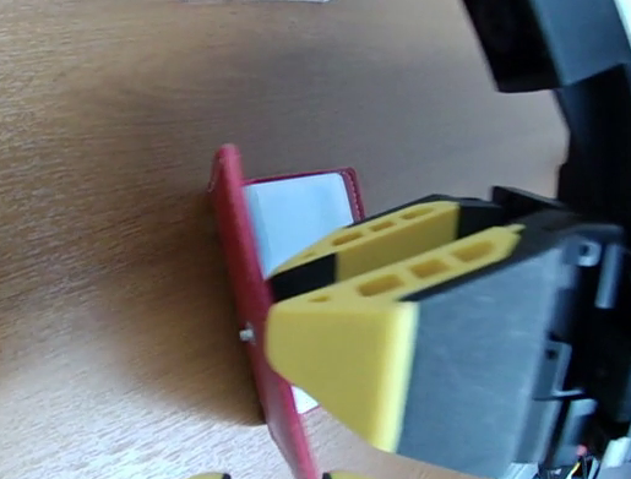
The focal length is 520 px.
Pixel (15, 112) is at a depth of one hundred fifty-three millimetres.
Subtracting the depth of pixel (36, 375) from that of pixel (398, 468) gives one hundred five millimetres.
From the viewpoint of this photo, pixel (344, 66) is two hundred fifty-eight millimetres away.
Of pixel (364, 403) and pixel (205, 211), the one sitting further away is pixel (205, 211).
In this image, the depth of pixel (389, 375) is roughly ninety-nine millimetres.
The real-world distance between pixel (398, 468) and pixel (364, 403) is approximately one hundred seventy-eight millimetres.
